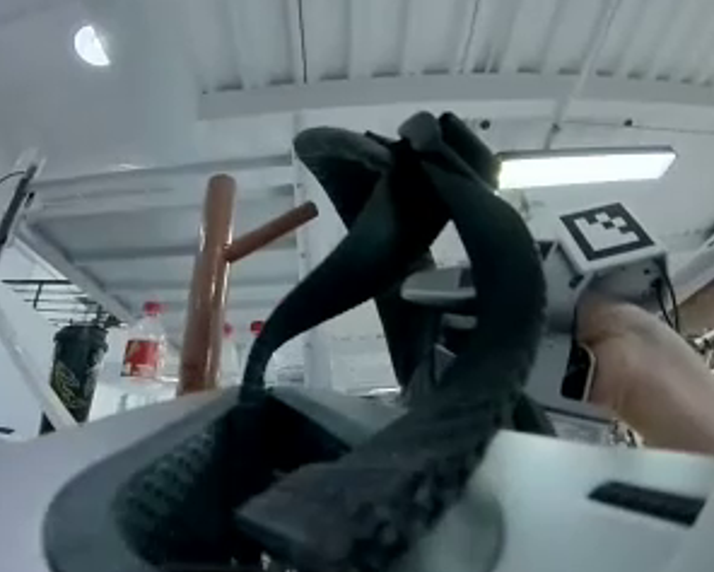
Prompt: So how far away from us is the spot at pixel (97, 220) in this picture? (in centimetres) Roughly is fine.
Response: Close to 55 cm.

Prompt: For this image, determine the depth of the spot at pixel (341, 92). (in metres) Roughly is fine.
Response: It's 1.40 m away.

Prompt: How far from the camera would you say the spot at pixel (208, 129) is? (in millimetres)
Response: Close to 1336 mm.

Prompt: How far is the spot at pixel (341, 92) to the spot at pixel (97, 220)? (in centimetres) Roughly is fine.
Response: Close to 118 cm.

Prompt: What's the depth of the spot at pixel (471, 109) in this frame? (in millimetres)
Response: Roughly 1490 mm.

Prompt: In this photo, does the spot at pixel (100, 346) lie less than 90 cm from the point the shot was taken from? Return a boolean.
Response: True

